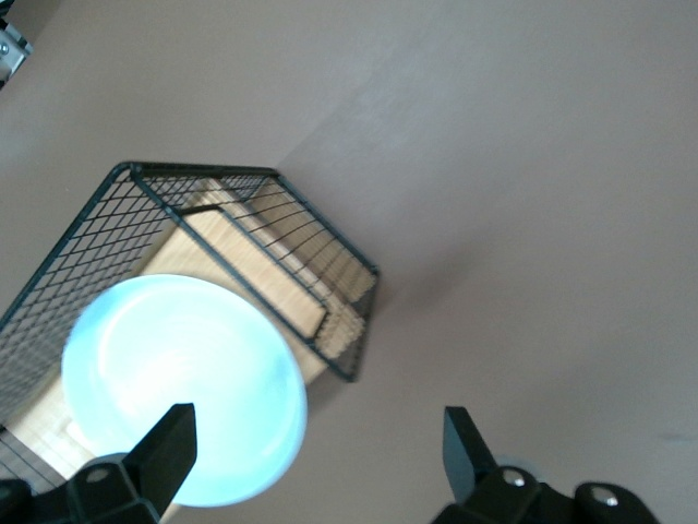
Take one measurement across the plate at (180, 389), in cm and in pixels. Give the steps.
True size ≈ 18.0 cm
Opposite edges: (75, 322), (297, 453)
Size in pixels = √((297 - 75)² + (453 - 322)²) = 258 px
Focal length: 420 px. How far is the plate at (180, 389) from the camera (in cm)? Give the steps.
Distance from the camera = focal length · true size / size in pixels = 420 · 18.0 / 258 = 29.3 cm
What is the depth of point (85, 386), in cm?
30.1
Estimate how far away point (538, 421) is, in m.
0.457
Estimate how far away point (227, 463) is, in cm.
30.6
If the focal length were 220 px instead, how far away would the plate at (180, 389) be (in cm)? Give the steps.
Distance from the camera = focal length · true size / size in pixels = 220 · 18.0 / 258 = 15.3 cm
